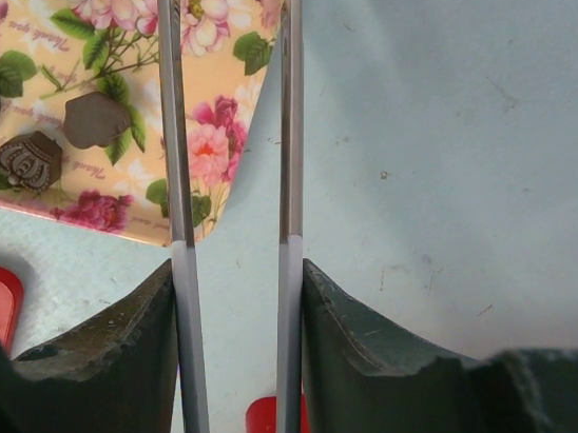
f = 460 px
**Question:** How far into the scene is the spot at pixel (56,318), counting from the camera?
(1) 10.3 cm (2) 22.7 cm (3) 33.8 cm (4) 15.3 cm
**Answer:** 2

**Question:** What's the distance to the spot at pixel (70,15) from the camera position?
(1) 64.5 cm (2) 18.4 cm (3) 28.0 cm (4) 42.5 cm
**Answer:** 2

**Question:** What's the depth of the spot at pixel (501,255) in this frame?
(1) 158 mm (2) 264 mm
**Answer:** 2

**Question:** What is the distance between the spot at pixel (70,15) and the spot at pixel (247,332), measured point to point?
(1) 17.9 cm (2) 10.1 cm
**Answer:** 1

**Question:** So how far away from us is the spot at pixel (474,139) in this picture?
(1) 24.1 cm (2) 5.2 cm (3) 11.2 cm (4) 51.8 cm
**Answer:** 1

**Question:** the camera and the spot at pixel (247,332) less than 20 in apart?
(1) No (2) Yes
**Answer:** 2

